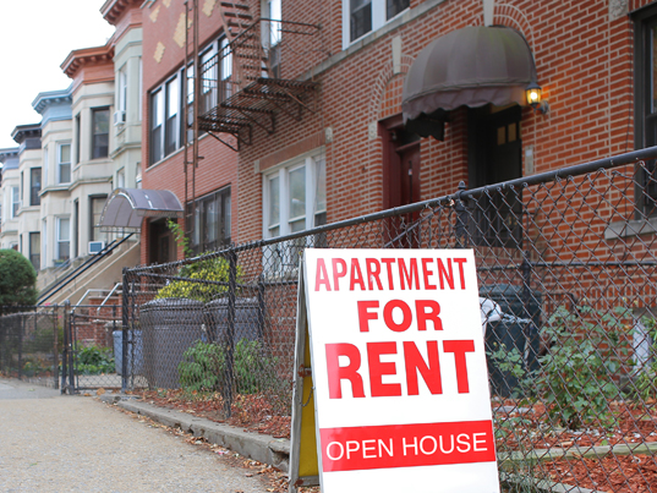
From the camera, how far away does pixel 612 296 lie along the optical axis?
296 inches

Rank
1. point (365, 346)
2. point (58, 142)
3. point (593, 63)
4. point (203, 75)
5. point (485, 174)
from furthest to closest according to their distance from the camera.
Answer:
point (58, 142) > point (203, 75) > point (485, 174) > point (593, 63) > point (365, 346)

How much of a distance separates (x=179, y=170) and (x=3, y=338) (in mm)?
5830

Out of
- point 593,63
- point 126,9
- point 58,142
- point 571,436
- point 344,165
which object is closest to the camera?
point 571,436

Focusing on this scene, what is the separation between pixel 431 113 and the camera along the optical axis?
9.24 m

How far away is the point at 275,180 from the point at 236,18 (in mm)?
3229

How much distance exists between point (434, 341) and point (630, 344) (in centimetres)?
136

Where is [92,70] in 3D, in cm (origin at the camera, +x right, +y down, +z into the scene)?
(-934, -697, 2955)

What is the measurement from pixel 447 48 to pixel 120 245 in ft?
62.1

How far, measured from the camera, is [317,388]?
319 centimetres

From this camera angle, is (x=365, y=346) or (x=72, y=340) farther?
(x=72, y=340)

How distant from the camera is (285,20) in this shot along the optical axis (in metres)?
13.8

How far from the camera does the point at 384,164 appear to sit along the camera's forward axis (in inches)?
448

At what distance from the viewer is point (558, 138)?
8615 mm

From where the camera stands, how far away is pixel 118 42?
26.1m

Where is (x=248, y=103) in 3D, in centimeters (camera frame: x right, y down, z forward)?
(-145, -262, 1369)

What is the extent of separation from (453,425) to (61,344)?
33.8ft

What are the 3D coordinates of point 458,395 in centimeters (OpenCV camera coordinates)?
(58, 67, 336)

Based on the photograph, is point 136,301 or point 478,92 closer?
point 478,92

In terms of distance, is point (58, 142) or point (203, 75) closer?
point (203, 75)

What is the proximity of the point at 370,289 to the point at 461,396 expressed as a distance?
0.63 m

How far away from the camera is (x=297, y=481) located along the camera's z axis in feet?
12.8

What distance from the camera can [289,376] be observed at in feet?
21.7
